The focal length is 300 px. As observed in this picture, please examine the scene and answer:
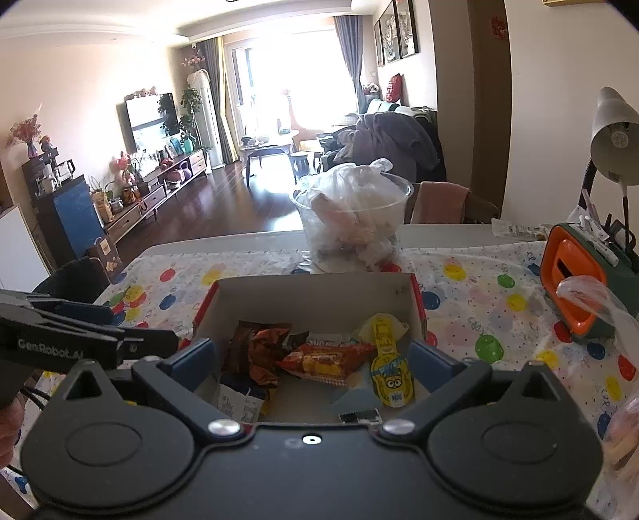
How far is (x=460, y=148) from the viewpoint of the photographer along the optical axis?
6.113 feet

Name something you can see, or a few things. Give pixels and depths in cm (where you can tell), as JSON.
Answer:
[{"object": "red-sided cardboard box", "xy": [315, 289], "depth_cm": 40.8}, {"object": "white-blue pack", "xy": [241, 402], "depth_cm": 31.7}, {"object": "orange-brown pack", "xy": [260, 348], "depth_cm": 35.2}, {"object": "thin plastic bag", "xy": [595, 308]}, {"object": "clear tub", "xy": [354, 223]}, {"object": "red biscuit pack", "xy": [326, 358], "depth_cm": 32.1}]

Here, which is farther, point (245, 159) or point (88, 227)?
point (245, 159)

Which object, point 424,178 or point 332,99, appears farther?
point 332,99

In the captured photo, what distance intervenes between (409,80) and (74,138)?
3290 millimetres

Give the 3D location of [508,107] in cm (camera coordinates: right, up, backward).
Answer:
(145.2, 123.2, -160.6)

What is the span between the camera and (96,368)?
6.8 centimetres

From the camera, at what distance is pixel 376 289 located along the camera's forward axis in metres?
0.395

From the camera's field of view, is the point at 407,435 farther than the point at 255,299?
No

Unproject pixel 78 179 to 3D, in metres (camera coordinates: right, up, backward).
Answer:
(-1.928, 0.771, -1.787)

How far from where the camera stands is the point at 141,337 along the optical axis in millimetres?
145

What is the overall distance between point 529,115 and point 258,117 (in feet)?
14.526

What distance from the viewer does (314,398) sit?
0.354 metres

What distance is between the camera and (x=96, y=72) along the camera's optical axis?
2034 mm

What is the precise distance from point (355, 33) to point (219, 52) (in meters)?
2.150

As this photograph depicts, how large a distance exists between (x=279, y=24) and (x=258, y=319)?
4.935m

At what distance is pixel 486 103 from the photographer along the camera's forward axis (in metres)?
1.626

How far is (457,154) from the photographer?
6.213ft
